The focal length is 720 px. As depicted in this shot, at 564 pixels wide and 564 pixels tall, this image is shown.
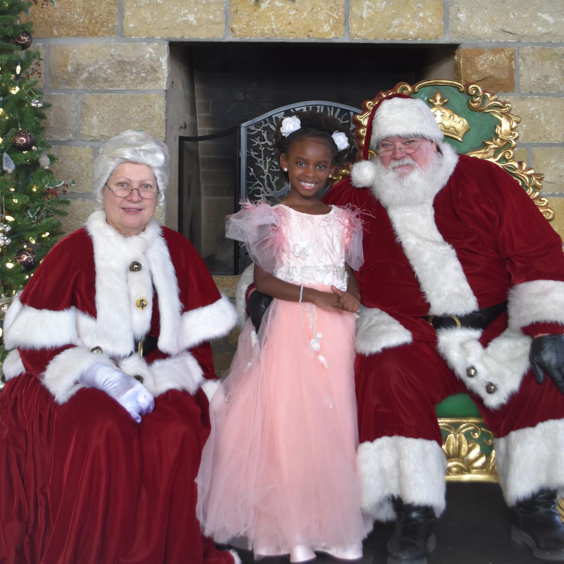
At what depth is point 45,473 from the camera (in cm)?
214

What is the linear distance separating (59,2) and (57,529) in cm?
284

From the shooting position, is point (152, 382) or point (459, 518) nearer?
point (152, 382)

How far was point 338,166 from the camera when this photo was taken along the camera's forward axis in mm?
3216

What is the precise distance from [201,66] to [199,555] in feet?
11.4

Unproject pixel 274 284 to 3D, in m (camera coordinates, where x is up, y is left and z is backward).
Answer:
(-0.01, 0.03, -2.61)

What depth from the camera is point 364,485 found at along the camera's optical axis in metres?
2.40

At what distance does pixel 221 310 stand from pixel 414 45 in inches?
84.4

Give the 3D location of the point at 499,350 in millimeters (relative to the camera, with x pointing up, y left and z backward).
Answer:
(-246, -774, -2570)

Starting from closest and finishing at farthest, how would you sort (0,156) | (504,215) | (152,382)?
(152,382)
(504,215)
(0,156)

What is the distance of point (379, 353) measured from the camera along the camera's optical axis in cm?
254

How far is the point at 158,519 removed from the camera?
209 centimetres

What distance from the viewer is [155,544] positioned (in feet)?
6.80

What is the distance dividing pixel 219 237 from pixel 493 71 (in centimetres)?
209

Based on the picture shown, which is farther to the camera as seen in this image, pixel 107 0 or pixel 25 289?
pixel 107 0

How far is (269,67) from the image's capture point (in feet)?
15.8

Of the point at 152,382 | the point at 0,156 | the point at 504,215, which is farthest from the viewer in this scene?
the point at 0,156

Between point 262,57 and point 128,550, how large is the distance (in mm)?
3559

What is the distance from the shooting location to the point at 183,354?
2485mm

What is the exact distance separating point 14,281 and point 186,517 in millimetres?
1674

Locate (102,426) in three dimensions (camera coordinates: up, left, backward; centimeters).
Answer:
(-40, 50, -205)

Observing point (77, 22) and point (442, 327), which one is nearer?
point (442, 327)

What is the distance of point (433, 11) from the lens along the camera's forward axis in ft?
12.5
